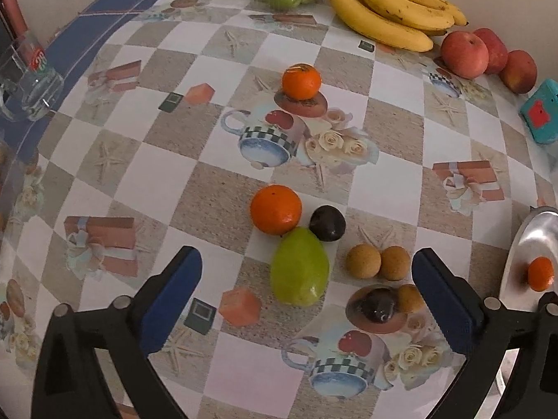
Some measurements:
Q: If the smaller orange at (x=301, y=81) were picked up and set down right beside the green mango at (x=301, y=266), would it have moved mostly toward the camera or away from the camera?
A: toward the camera
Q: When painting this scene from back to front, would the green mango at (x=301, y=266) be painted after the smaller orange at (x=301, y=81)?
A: yes
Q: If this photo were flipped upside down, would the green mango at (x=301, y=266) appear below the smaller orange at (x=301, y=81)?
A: no
